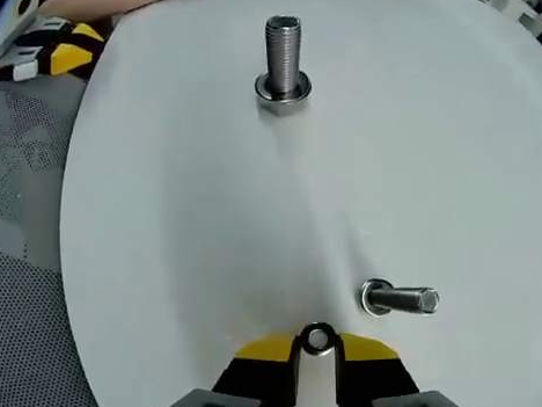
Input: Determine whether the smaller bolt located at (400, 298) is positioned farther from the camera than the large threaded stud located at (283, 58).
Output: no
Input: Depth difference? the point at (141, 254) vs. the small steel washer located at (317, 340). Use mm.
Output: Along the optical axis, the point at (141, 254) is offset behind the small steel washer located at (317, 340) by 24 millimeters.
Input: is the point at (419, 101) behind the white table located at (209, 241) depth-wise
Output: yes
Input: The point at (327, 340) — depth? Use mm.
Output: The point at (327, 340) lies at roughly 113 millimeters from the camera.
